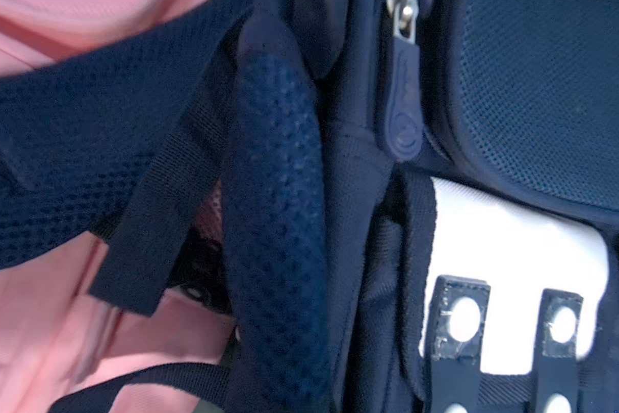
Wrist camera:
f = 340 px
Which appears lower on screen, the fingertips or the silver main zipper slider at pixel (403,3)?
the fingertips
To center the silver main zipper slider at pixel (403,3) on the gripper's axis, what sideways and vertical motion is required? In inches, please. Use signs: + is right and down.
[1.0, -3.5]
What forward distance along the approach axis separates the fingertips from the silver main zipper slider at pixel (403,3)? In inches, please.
1.3
